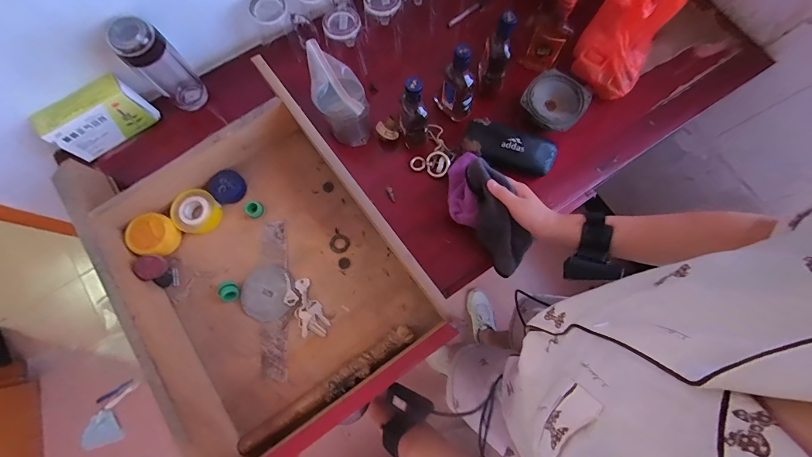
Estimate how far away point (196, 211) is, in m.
0.571
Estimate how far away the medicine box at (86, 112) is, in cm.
61.6
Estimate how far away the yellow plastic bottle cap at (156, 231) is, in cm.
56.5
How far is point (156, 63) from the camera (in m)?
0.578
